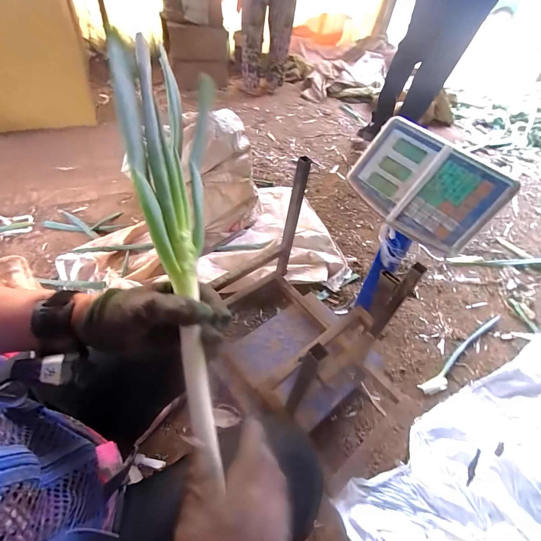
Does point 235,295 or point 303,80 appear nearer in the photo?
point 235,295

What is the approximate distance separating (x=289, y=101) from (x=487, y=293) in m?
1.845

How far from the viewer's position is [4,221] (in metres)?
1.187

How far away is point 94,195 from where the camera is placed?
1359 millimetres

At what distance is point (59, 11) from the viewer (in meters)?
1.289

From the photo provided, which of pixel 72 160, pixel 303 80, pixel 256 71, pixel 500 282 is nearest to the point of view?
pixel 500 282

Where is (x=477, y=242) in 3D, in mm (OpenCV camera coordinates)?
(922, -124, 1367)

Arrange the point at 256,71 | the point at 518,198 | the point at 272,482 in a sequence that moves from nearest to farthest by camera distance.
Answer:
1. the point at 272,482
2. the point at 518,198
3. the point at 256,71

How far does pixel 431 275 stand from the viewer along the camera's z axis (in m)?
1.223

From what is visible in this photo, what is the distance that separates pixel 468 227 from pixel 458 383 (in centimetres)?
67.1

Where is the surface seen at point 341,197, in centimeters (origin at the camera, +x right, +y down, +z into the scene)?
(35.3, -36.3, 151.9)

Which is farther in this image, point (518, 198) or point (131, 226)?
point (518, 198)

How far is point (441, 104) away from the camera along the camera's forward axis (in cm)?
208.6

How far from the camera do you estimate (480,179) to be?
47.7 cm

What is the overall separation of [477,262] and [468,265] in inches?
1.88

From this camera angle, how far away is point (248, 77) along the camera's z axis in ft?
6.907

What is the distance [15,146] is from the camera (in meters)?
1.535

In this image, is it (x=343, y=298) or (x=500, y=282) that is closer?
(x=343, y=298)

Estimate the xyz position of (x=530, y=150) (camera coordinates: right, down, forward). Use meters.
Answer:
(1.795, -0.828, 2.112)

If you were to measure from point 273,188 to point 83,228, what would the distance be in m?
0.829

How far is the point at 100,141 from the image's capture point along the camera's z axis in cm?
162.6

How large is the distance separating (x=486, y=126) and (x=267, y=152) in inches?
66.66

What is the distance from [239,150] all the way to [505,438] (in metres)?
1.189
